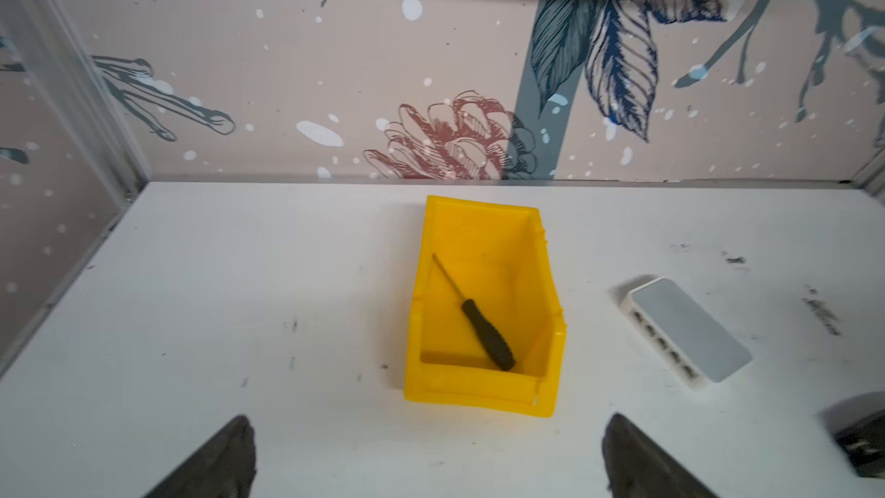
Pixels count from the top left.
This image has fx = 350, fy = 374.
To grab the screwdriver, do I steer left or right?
right
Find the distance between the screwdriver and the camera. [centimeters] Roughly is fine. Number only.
33
